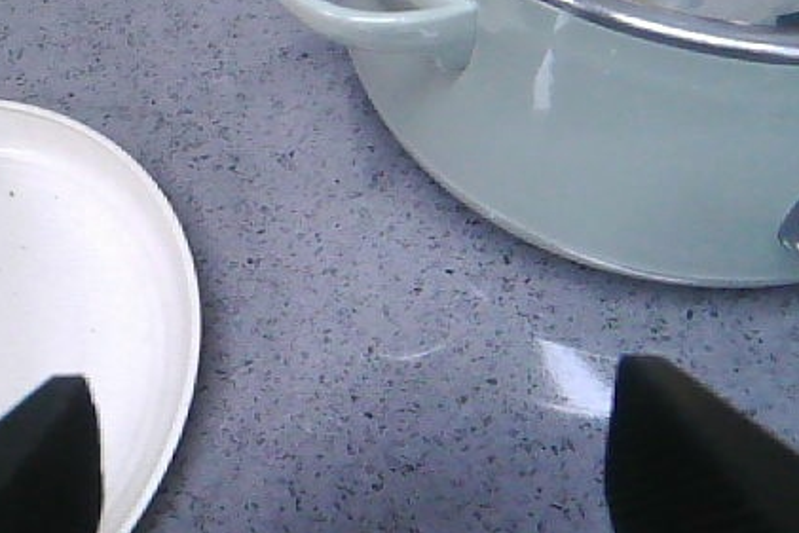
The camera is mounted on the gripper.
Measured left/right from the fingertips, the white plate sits 10.2 centimeters to the left.
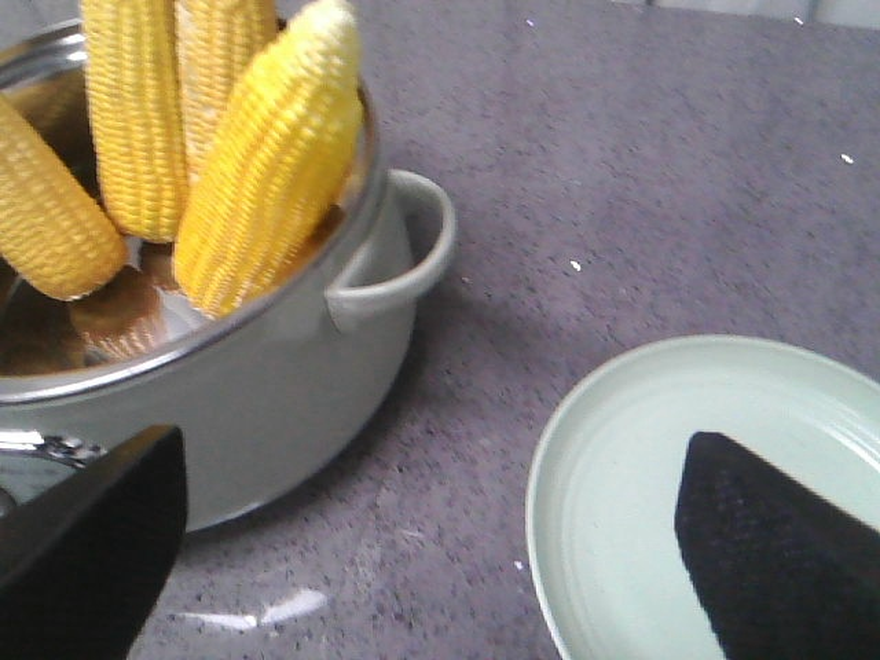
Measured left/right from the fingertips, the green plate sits 7.4 centimeters to the right.
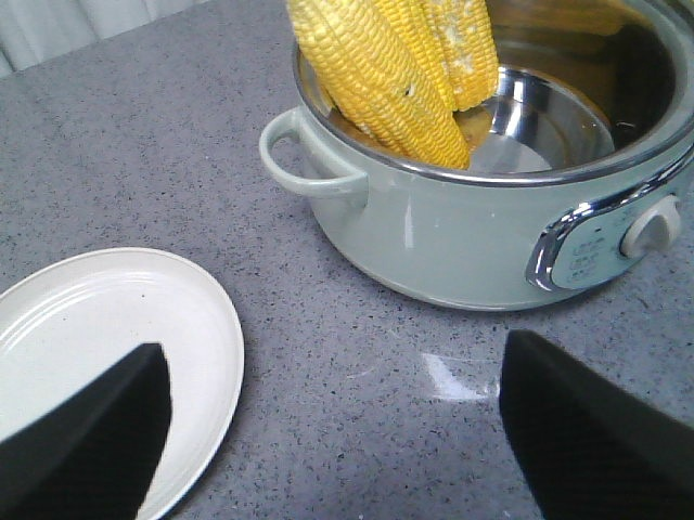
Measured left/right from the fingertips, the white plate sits 17.3 centimeters to the left.
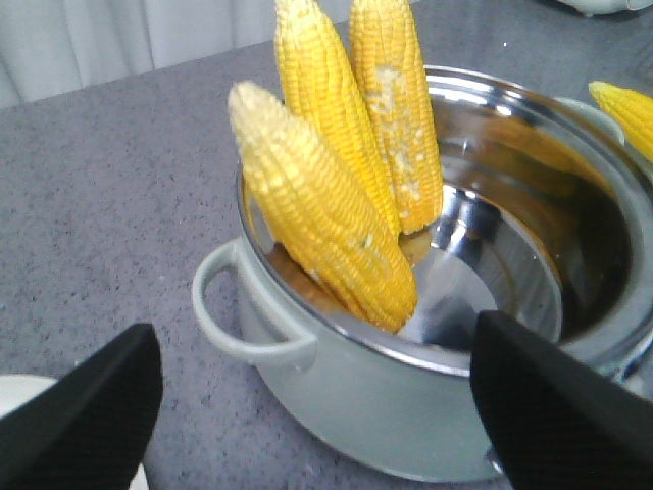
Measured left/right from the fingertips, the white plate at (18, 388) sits 17.6 centimeters to the left.
